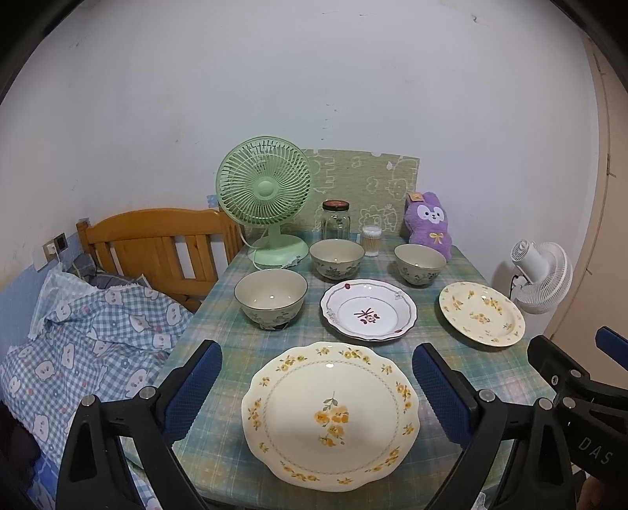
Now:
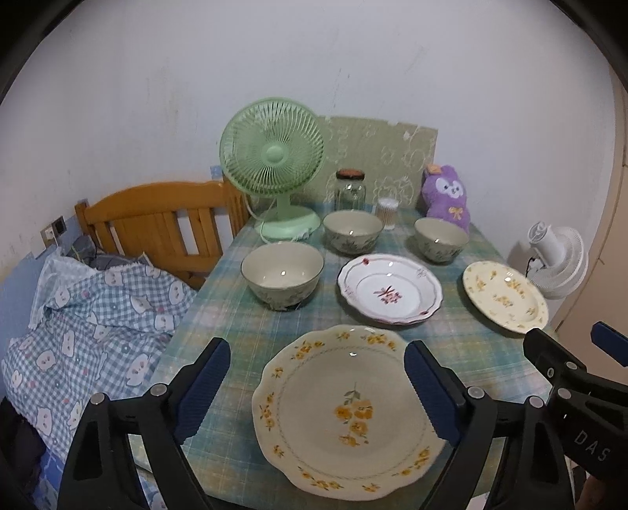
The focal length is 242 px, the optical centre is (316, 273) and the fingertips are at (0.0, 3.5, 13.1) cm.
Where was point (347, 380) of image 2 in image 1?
[326, 389]
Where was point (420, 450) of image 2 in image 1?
[391, 449]
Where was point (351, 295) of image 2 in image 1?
[332, 316]
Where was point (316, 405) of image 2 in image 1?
[298, 409]
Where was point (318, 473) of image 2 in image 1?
[298, 467]
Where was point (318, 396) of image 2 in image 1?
[300, 403]
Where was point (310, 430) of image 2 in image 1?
[292, 431]
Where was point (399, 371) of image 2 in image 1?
[374, 382]
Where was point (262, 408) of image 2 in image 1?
[250, 411]
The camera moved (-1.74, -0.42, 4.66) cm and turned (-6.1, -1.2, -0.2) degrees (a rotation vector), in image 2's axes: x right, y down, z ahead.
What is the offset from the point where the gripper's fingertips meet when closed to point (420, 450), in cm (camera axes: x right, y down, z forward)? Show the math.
In image 1: (391, 449)
Lens distortion: too large to triangulate
Depth ≈ 17.9 cm
Right of the camera ≈ 10.5 cm
Down from the camera ≈ 17.8 cm
Offset = (right, down, depth) - fingertips = (10.5, 17.8, 17.9) - (0.0, 3.5, 13.1) = (10.5, 14.3, 4.8) cm
If I closed now, would that point be between the fingertips? no
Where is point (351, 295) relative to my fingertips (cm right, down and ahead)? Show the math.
In image 1: (332, 316)
Lens distortion: too large to triangulate
Depth ≈ 37.1 cm
Right of the camera ≈ 5.5 cm
Down from the camera ≈ 3.3 cm
Offset = (right, down, depth) - fingertips = (5.5, 3.3, 37.1) - (0.0, 3.5, 13.1) = (5.5, -0.2, 24.0) cm
If I closed now, would that point be between the fingertips? no
